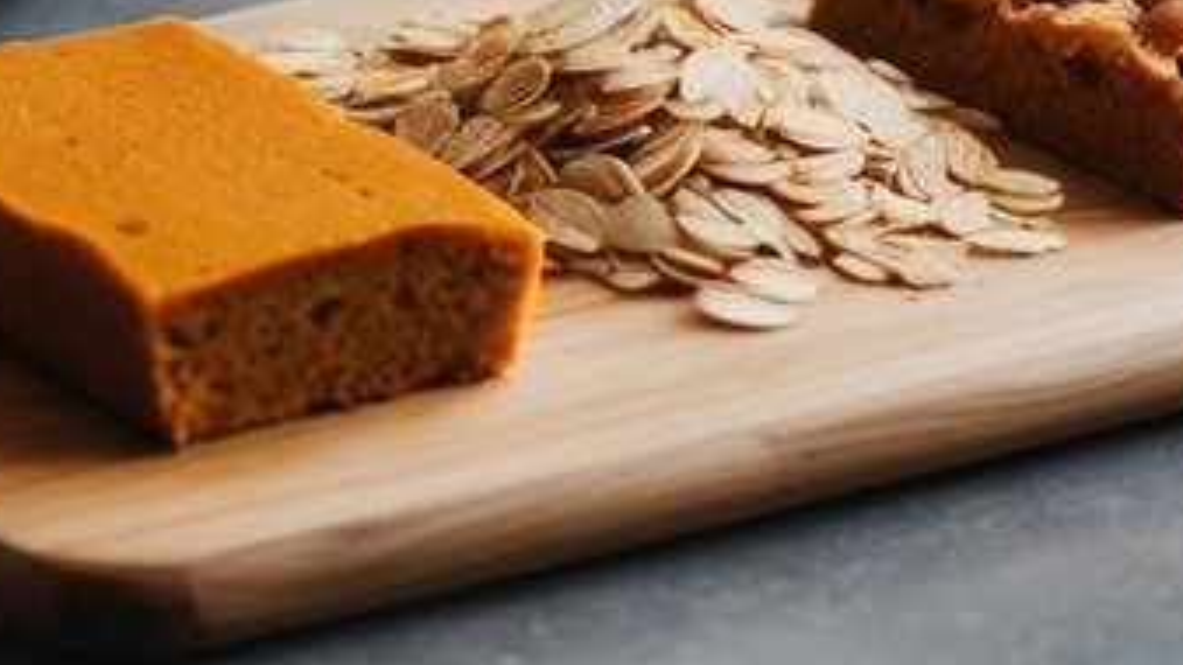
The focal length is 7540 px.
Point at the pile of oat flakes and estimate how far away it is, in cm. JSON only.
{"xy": [691, 141], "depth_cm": 123.7}
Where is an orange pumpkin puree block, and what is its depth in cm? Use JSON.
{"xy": [169, 225], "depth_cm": 117.2}
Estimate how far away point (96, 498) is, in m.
1.145
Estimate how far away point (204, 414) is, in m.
1.162
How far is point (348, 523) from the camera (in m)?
1.137
